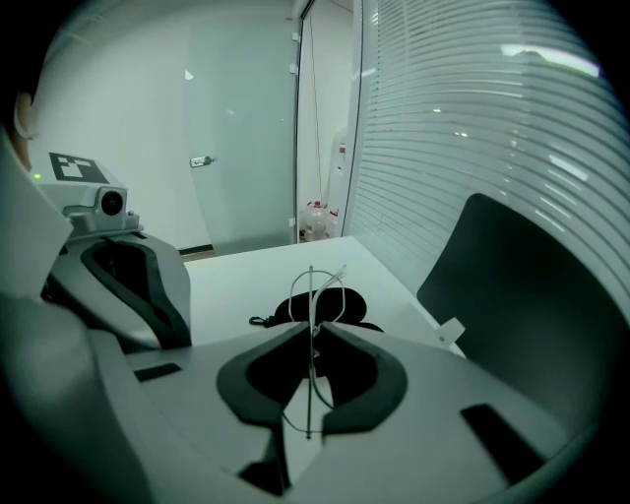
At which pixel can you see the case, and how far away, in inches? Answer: (340, 306), 10.7 inches
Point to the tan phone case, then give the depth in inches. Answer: I don't see a tan phone case.
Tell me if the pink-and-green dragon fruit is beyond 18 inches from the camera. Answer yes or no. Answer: This photo doesn't show any pink-and-green dragon fruit.
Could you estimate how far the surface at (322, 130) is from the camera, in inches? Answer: About 49.0 inches.
